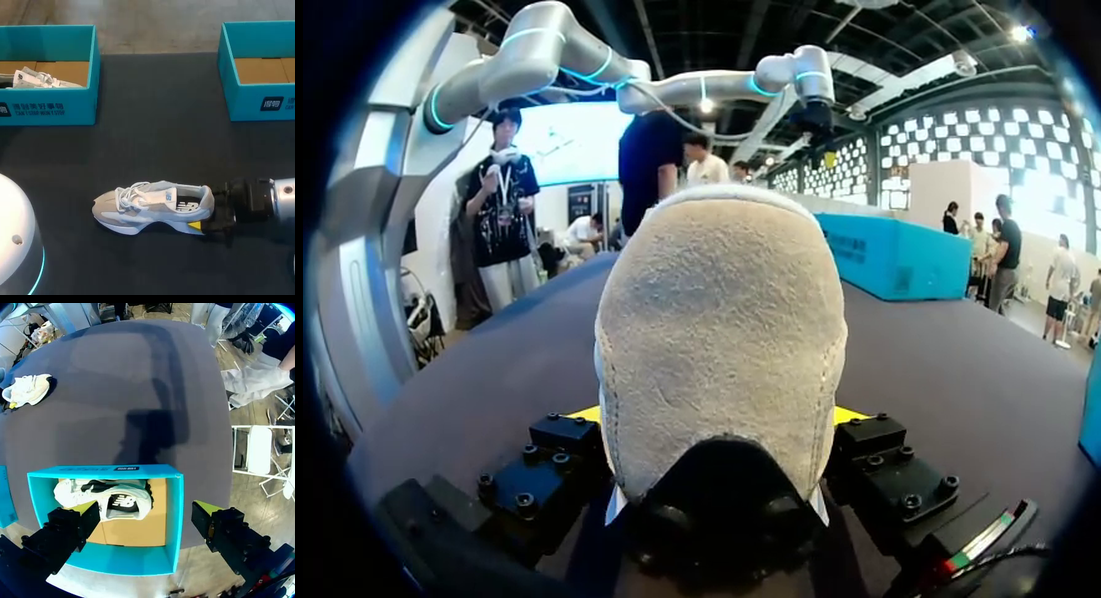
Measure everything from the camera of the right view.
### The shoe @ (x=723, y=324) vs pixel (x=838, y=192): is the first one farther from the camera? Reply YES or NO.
NO

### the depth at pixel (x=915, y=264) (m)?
0.368 m

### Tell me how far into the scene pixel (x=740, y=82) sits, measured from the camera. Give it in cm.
53.3 cm

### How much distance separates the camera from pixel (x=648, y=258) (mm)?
63 mm

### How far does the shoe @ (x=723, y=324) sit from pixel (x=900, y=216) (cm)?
591.8 cm

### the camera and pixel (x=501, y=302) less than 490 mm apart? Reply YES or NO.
NO

